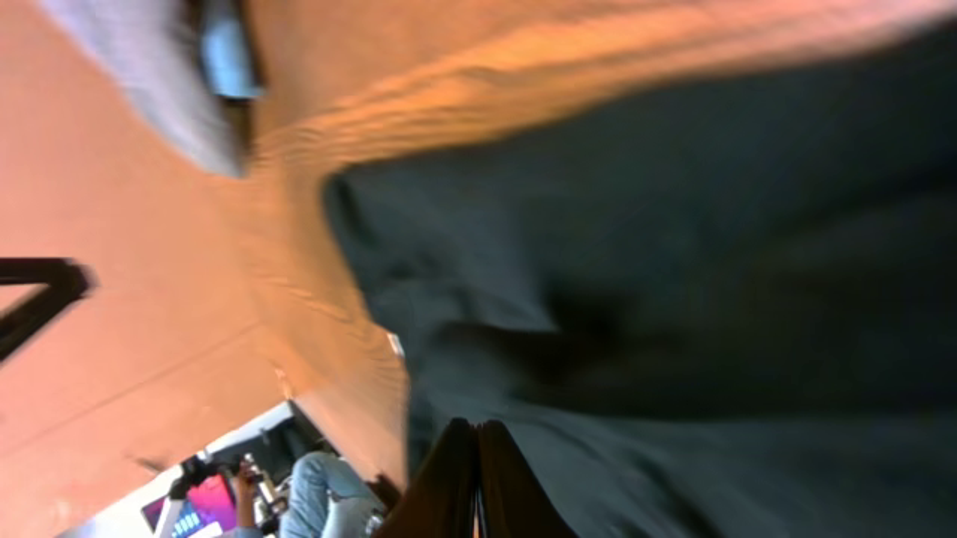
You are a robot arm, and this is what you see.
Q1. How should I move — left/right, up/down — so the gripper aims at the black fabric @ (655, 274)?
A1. 57 mm right and 6 mm up to line up with the black fabric @ (655, 274).

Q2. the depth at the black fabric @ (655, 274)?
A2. I'd say 153 mm.

